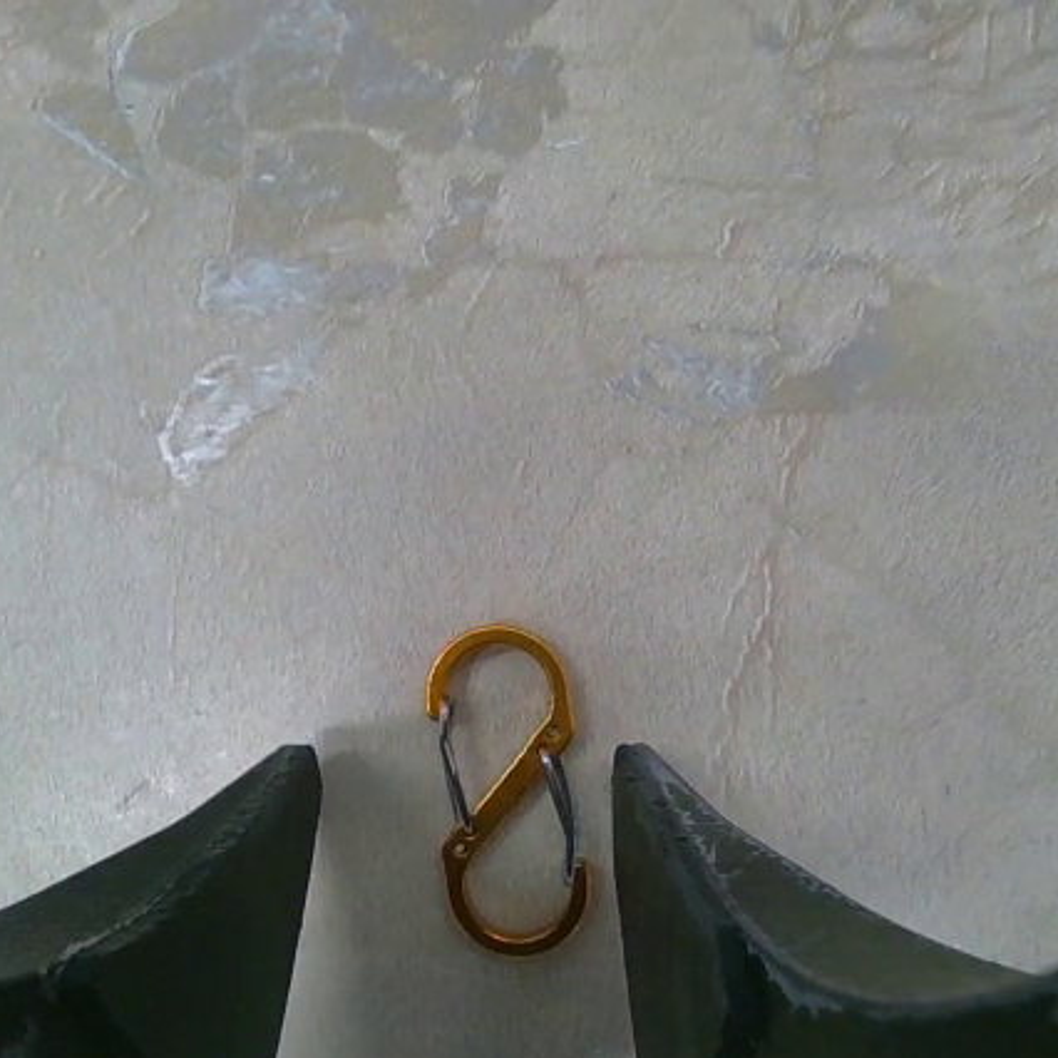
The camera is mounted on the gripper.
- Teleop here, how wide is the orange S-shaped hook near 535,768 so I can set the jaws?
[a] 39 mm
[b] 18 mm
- b
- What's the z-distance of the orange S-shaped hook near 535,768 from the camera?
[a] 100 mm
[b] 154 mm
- b
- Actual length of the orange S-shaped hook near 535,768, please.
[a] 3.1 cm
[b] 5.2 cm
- b
